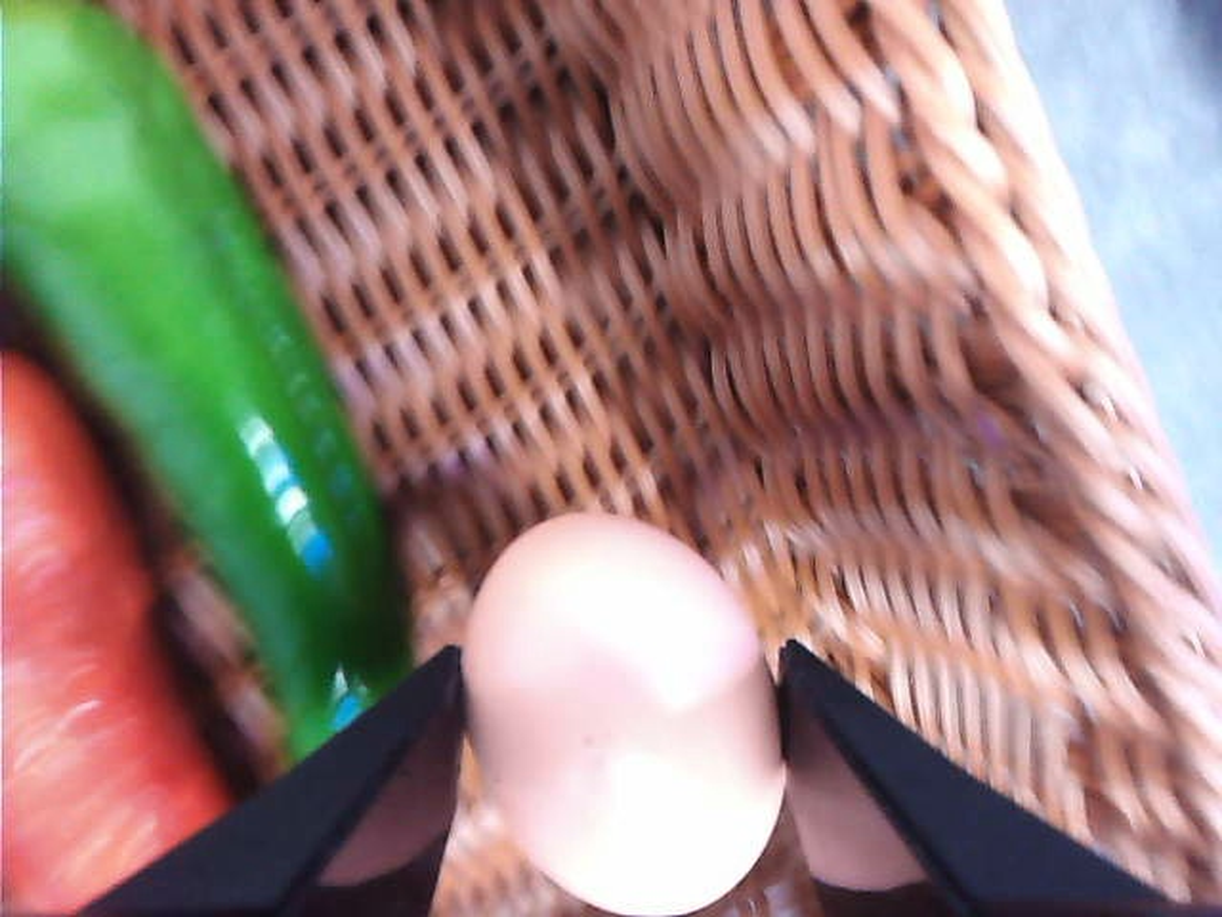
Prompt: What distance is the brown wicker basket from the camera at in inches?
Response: 4.7 inches

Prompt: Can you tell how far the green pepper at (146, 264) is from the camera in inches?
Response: 4.3 inches

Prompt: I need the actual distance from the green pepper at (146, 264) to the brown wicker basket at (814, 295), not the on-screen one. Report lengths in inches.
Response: 3.4 inches

